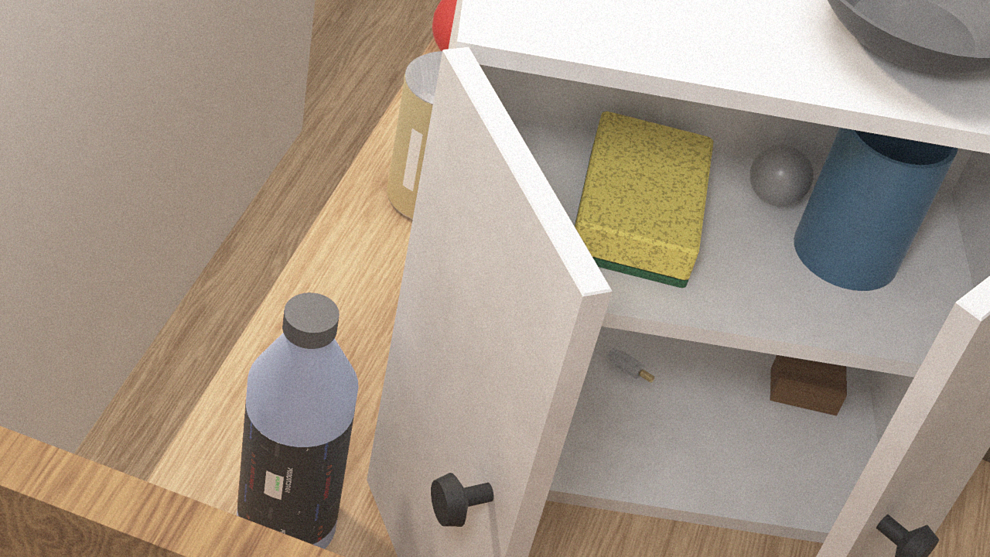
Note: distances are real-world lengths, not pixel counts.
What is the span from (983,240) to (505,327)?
37.4 centimetres

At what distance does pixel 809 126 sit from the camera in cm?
98.1

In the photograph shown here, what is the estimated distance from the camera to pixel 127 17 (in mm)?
1583

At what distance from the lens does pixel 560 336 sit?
66.8 cm

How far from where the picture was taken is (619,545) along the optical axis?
988mm

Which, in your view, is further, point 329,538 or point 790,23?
point 329,538

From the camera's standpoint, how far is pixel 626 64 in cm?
76.2

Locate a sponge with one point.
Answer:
(645, 199)

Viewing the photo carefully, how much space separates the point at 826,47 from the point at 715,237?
6.82 inches

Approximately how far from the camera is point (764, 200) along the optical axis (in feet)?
3.153

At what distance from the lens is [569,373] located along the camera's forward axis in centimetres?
67.8

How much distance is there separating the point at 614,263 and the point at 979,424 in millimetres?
225

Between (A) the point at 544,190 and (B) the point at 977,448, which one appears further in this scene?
(B) the point at 977,448

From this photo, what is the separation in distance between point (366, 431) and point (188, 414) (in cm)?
98.6

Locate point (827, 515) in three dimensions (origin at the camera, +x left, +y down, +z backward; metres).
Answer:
(-0.223, 0.159, -1.021)

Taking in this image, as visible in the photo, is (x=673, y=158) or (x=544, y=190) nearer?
(x=544, y=190)

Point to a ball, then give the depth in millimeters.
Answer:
[781,175], 944 millimeters

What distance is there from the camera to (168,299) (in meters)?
2.032

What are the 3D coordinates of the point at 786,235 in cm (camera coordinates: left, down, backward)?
(-18.4, -2.7, -95.4)
